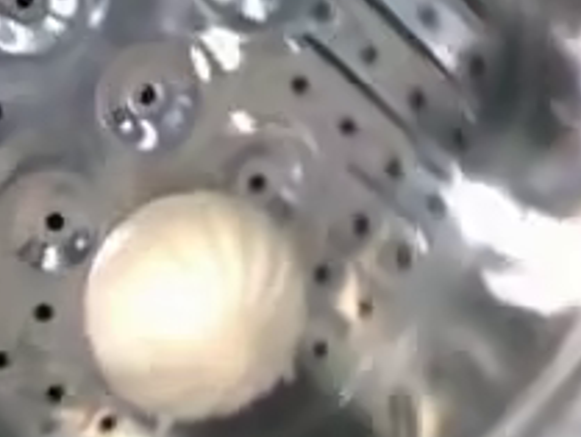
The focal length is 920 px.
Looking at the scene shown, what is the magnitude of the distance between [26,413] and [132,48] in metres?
0.134

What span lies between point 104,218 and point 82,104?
1.58 inches

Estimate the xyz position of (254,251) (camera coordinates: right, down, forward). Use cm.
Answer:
(-1.3, 1.1, 30.0)

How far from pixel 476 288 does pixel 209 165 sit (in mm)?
106

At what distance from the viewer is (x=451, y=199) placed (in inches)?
14.15

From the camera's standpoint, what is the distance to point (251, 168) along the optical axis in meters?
0.325

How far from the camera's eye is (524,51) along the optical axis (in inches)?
13.74

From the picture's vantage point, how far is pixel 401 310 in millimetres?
359

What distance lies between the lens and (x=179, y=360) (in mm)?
296

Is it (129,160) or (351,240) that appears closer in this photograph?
(129,160)

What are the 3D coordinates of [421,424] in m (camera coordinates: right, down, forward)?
(0.041, 0.069, 0.324)

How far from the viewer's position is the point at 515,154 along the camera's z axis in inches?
13.94

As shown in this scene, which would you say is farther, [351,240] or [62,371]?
[351,240]

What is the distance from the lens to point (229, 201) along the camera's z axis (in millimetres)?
311

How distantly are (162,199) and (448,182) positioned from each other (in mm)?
110

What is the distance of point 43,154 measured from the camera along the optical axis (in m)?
0.294

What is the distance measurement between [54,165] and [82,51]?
3.8 centimetres

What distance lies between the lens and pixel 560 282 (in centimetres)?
32.7

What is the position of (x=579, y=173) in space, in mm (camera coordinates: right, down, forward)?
(92, -14, 335)

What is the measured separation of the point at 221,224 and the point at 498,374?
0.338 ft
